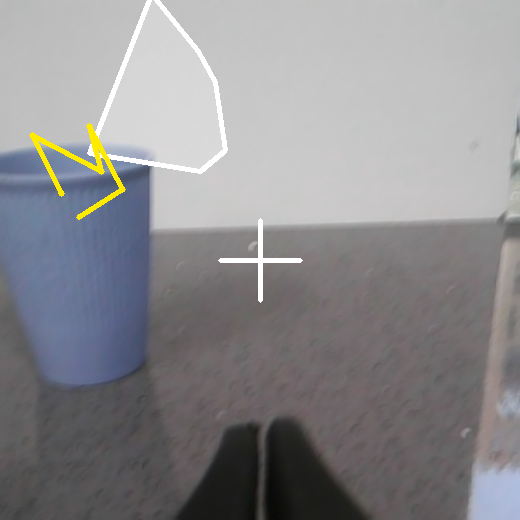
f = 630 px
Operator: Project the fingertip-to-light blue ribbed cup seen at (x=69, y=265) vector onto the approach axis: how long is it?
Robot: 17.1 centimeters.
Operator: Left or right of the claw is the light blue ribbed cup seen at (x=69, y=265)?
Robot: Left.
